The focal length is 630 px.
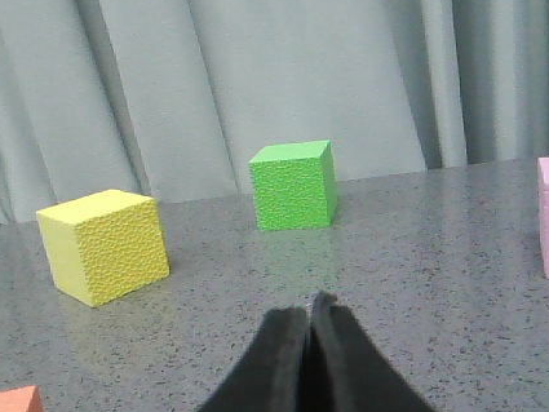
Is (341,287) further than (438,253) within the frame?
No

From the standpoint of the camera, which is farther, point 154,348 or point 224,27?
point 224,27

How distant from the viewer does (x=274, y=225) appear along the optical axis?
1.723 feet

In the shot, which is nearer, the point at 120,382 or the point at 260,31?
the point at 120,382

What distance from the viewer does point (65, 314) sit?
16.84 inches

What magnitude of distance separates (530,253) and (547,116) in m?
0.31

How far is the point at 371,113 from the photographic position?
62.9 centimetres

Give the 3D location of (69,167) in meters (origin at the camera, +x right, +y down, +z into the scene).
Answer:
(-0.205, -0.039, 0.649)

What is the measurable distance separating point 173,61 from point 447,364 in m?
0.42

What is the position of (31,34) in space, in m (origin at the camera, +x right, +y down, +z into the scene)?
(-0.227, -0.161, 0.610)

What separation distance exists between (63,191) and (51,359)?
1.035 feet

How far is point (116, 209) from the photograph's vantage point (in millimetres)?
432

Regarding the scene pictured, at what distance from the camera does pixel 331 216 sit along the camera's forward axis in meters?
0.53

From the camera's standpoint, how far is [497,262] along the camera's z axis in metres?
0.40

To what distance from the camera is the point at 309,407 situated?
0.11 m

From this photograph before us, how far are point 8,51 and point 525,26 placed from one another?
19.63 inches

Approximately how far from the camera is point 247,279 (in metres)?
0.44

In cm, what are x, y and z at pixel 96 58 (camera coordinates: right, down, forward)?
(-17.7, -14.7, 64.2)

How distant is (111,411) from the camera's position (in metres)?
0.31

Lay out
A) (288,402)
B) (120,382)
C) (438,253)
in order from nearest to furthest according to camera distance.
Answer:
(288,402), (120,382), (438,253)

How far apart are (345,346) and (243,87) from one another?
556 millimetres

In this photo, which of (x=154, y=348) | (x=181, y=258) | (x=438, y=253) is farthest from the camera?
(x=181, y=258)

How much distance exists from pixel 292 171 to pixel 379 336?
0.20 metres
